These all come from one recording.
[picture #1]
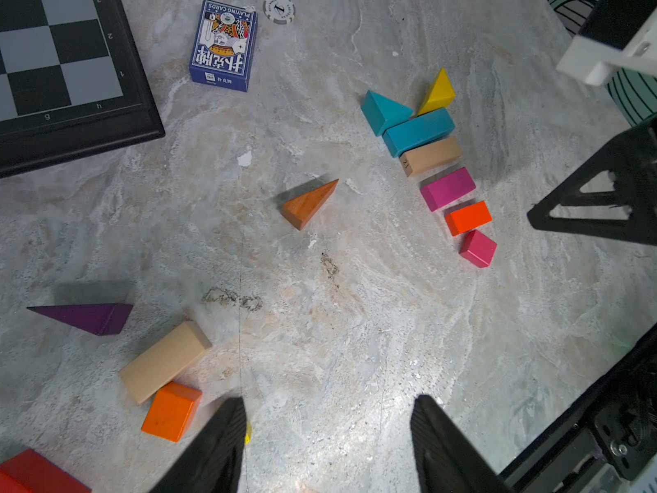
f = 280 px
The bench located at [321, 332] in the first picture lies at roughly 272 millimeters from the camera.
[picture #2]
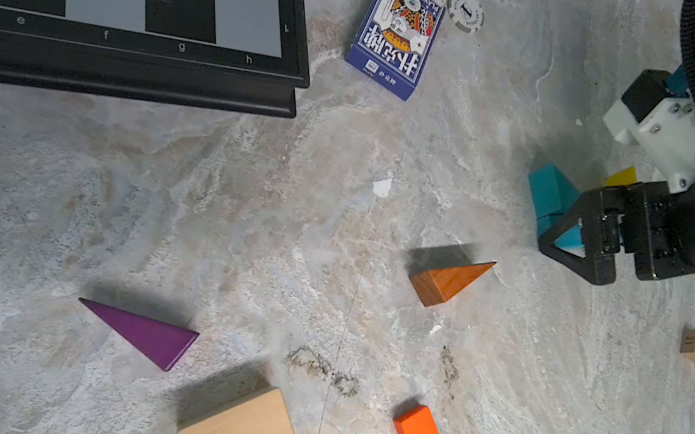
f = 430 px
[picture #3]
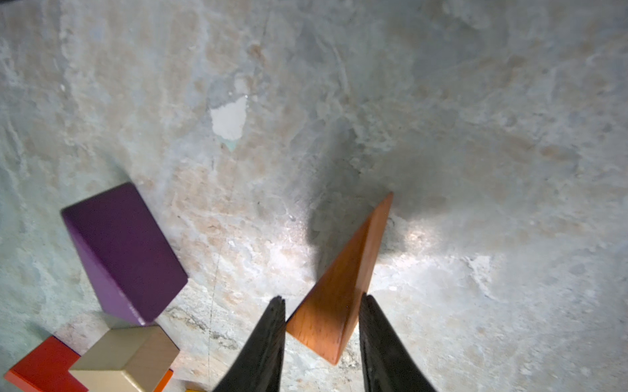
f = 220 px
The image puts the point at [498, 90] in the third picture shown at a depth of 69 millimeters.
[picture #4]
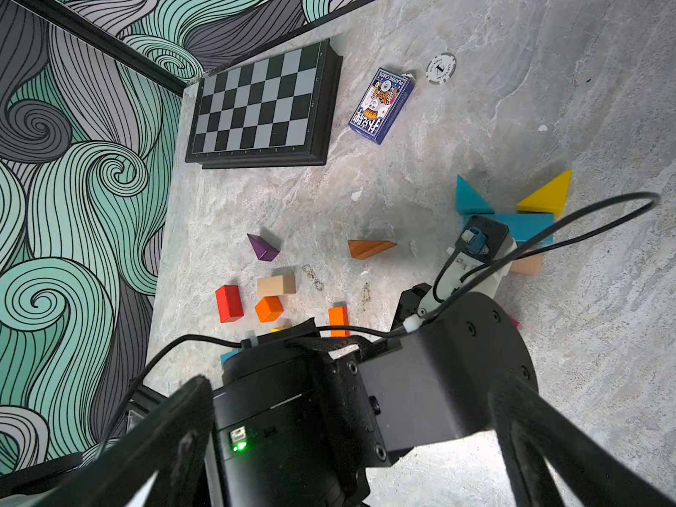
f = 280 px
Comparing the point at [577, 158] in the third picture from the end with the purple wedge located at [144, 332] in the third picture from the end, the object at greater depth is the point at [577, 158] in the third picture from the end.
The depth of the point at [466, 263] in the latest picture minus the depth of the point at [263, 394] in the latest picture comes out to 73 millimeters.
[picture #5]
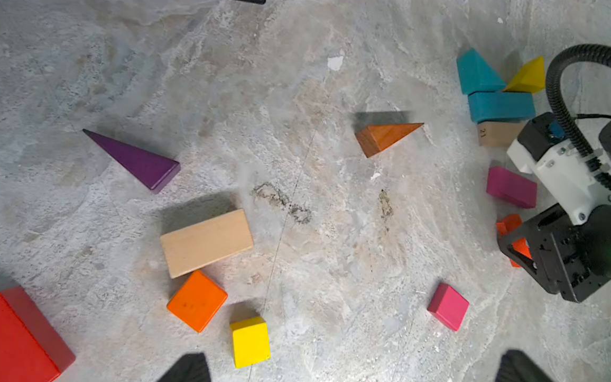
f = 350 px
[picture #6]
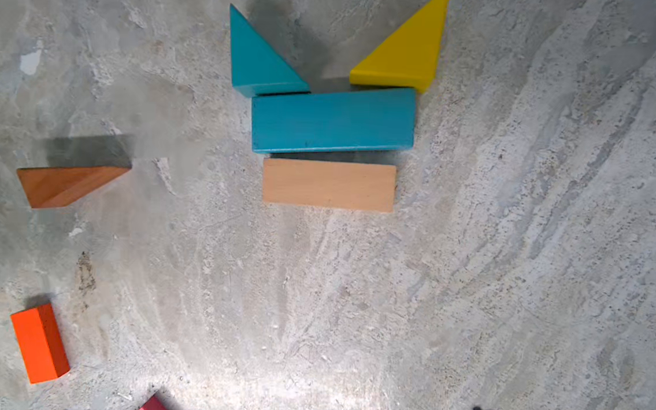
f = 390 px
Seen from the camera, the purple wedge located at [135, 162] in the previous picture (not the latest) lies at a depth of 262 millimeters.
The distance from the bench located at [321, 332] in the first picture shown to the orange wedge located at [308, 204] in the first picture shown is 118 millimeters.
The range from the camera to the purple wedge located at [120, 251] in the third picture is 107 millimeters.
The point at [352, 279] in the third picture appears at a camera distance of 85 millimeters.
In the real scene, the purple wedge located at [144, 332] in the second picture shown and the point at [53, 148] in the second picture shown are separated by 122 millimeters, point to point.
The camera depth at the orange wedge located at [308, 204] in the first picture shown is 267 millimeters.
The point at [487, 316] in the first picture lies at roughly 311 millimeters from the camera.
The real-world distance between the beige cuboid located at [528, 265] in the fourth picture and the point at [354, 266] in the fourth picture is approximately 216 millimeters.
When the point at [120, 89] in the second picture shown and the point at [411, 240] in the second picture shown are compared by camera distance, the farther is the point at [411, 240] in the second picture shown.
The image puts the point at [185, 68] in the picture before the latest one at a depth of 304 millimeters.
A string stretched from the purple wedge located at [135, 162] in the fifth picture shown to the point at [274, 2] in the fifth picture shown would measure 185 millimeters.
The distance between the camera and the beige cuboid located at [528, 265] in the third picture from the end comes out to 305 millimeters.
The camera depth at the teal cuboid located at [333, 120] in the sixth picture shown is 224 millimeters.
